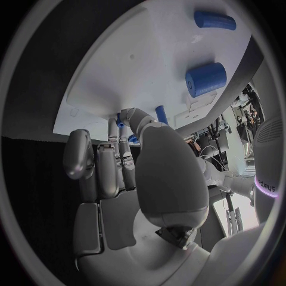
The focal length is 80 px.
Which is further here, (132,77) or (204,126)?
(204,126)

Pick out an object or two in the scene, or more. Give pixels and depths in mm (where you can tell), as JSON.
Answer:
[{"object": "cylinder", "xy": [205, 79], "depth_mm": 74}, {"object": "slim peg", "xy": [215, 21]}]

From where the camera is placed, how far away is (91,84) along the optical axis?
0.239 ft

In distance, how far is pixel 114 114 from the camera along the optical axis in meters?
0.14

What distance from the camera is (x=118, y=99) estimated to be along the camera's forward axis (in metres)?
0.11

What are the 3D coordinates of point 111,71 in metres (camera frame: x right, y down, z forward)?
(-0.032, -0.061, 0.070)

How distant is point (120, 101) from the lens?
117 millimetres

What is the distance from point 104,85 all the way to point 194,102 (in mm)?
161

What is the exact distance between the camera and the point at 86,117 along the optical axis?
0.404ft

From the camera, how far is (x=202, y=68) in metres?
0.07

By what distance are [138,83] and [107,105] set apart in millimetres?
56

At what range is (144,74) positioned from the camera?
0.09 metres

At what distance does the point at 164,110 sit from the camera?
14.2 centimetres

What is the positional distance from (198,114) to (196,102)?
135mm

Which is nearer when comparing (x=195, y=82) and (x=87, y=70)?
(x=87, y=70)

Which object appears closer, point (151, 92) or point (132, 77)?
point (132, 77)

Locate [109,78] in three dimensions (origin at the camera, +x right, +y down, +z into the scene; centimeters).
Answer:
(-3.6, -5.8, 7.6)
